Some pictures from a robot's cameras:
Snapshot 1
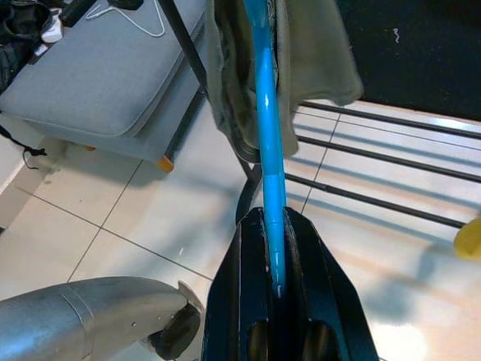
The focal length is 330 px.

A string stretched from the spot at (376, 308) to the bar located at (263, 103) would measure 75.1cm.
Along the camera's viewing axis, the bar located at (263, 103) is 10.2cm out.
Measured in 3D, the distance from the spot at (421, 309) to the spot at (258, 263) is 77.7cm.
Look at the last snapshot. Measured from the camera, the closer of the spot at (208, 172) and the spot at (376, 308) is the spot at (376, 308).
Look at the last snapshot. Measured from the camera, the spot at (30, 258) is 101.3cm away.
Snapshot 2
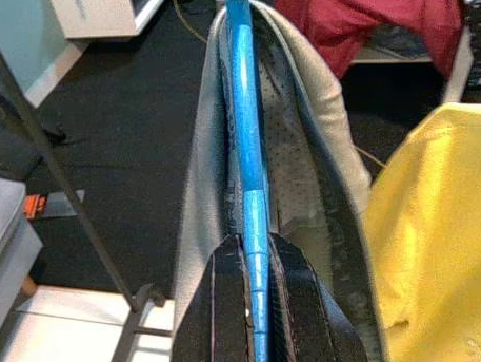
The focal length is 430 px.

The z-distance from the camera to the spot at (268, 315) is 8.3cm.
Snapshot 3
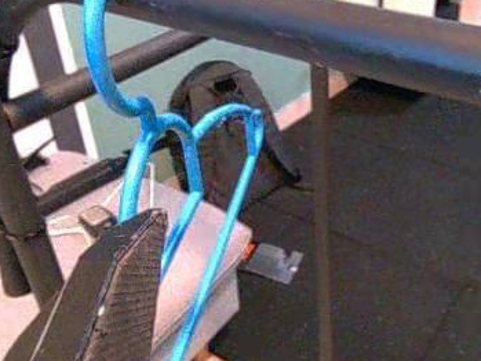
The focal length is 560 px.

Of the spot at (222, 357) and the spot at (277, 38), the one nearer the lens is the spot at (277, 38).
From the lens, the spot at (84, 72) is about 29.8cm away.
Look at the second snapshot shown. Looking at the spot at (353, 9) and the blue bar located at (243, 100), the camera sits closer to the blue bar located at (243, 100).
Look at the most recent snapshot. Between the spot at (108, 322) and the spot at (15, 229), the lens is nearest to the spot at (108, 322).
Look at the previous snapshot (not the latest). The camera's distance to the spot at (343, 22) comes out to 112.5cm.
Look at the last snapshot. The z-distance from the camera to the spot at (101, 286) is 8.5cm.
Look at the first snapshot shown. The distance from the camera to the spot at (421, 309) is 70.1cm.
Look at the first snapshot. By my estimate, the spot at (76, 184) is 110.9cm from the camera.
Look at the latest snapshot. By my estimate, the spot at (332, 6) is 14.3cm from the camera.
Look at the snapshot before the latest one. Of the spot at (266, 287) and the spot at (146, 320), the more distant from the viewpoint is the spot at (146, 320).
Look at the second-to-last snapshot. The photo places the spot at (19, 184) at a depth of 91.3cm.
